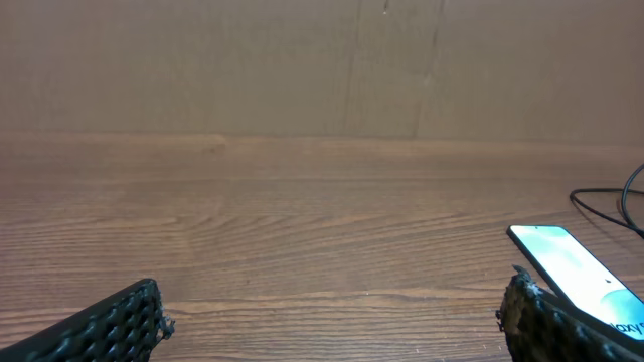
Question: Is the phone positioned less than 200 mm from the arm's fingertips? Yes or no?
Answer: no

